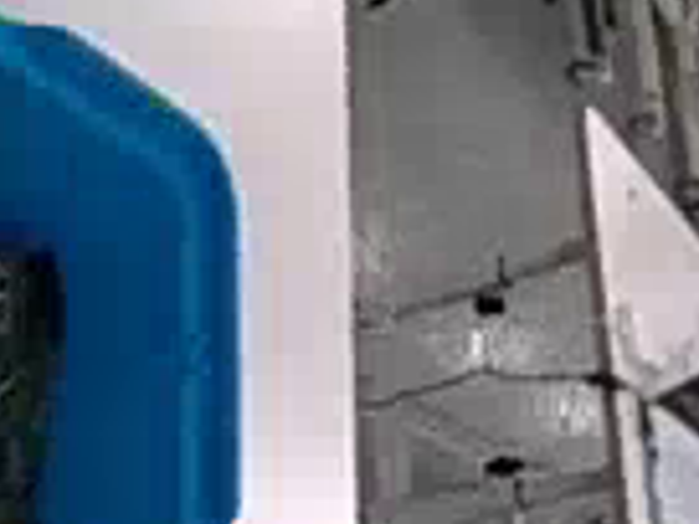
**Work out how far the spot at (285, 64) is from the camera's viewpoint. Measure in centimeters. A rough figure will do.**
About 55cm.

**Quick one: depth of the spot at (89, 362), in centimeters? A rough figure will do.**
About 34cm.

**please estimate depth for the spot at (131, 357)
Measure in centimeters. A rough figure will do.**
About 33cm.

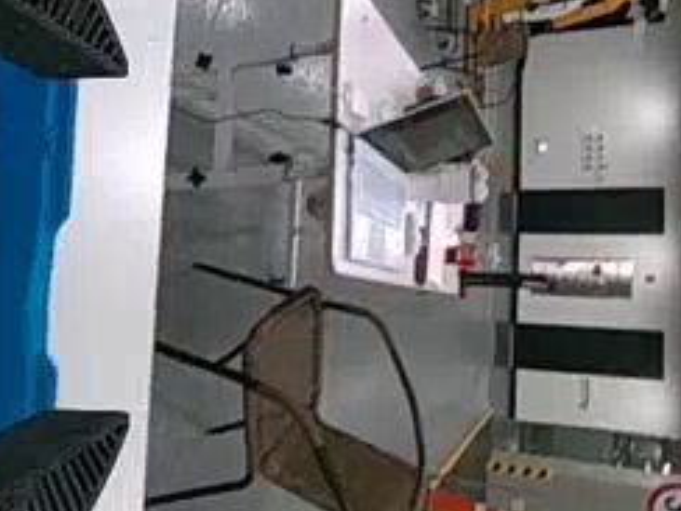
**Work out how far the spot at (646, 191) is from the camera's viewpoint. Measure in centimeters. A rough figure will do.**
About 766cm.

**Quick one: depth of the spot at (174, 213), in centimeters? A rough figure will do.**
About 178cm.

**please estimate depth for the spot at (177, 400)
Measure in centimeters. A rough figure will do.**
About 188cm.

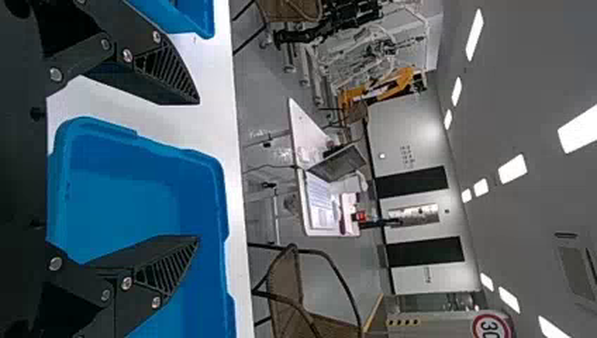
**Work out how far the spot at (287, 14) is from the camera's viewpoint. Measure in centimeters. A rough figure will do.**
About 207cm.

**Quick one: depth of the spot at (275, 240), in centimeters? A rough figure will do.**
About 239cm.

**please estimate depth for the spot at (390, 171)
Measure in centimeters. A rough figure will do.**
About 784cm.

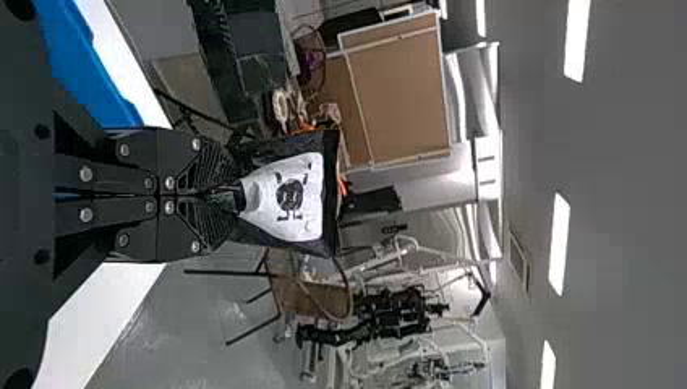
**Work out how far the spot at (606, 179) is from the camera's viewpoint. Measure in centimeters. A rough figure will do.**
About 279cm.

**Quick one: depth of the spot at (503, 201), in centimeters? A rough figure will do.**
About 510cm.

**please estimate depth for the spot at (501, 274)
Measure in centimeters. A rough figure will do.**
About 572cm.

